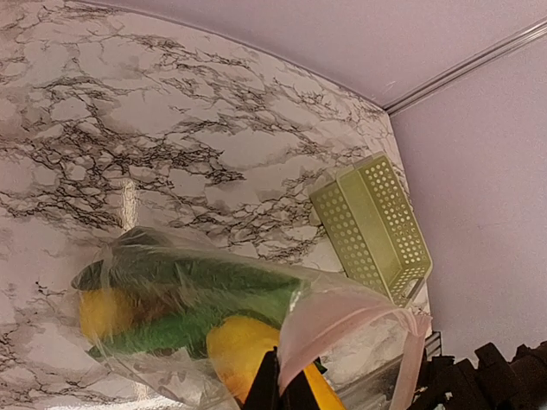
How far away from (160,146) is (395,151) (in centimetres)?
68.2

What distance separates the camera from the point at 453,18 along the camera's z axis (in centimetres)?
51.7

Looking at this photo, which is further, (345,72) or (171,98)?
(345,72)

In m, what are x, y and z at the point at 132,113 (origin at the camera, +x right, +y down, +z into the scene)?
(-0.208, -0.136, 0.383)

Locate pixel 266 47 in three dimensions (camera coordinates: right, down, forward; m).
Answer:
(-0.017, -0.365, 0.612)

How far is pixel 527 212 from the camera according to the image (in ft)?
1.79

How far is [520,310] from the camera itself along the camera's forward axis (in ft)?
1.73

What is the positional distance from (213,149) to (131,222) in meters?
0.17

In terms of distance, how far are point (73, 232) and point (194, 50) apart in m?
0.39

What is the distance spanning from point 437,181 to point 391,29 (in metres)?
0.45

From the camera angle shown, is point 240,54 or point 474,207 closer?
point 240,54

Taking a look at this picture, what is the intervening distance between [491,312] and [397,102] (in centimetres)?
70.0

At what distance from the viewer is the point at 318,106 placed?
0.65m

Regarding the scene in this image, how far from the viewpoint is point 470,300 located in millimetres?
647

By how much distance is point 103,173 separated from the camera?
1.107ft

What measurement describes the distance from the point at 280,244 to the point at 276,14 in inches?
18.39

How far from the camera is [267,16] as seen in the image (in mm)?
527

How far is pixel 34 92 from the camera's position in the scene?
29.7 cm

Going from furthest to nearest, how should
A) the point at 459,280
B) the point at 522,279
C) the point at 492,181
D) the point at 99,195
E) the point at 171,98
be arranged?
the point at 459,280, the point at 492,181, the point at 522,279, the point at 171,98, the point at 99,195

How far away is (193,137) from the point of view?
17.05 inches

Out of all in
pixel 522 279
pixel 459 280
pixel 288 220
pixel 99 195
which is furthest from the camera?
pixel 459 280

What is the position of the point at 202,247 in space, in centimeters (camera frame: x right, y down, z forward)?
(-9.7, 5.8, 38.9)
